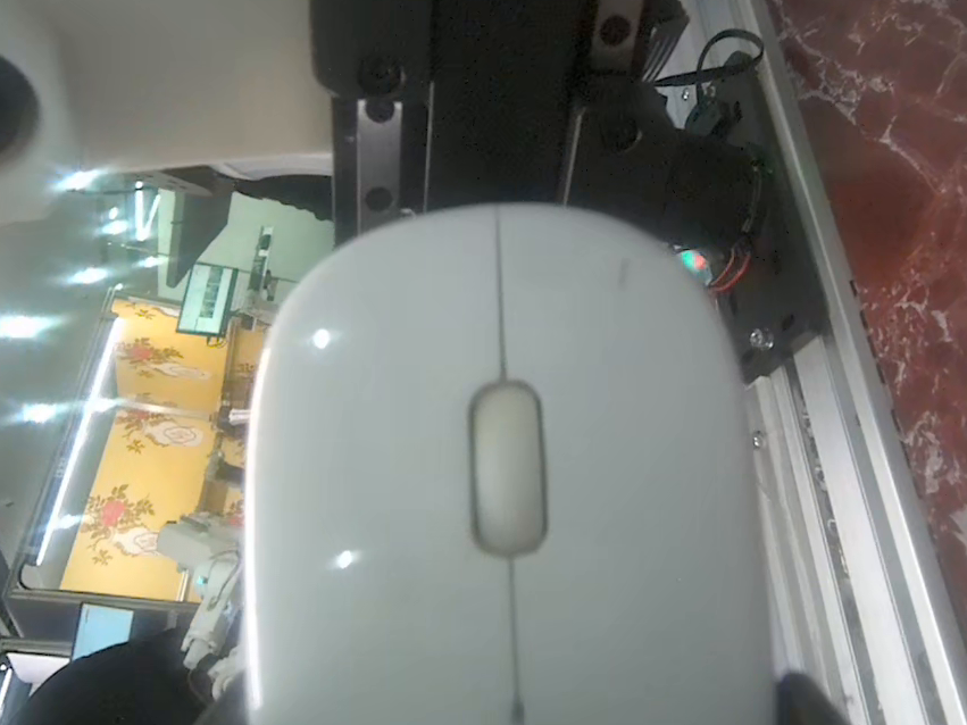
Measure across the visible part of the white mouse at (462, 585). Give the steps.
Physical size ≈ 5.1 cm
Opposite edges: (247, 585), (764, 585)
Size in pixels = 764 - 247 = 517 px
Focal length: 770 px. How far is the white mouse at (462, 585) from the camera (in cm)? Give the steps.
Distance from the camera = focal length * physical size / size in pixels = 770 * 5.1 / 517 = 7.6 cm
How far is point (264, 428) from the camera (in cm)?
7.9
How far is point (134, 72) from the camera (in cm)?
13.4
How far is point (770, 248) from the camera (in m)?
0.42
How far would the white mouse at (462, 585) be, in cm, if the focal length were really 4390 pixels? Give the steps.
Distance from the camera = focal length * physical size / size in pixels = 4390 * 5.1 / 517 = 43.3 cm
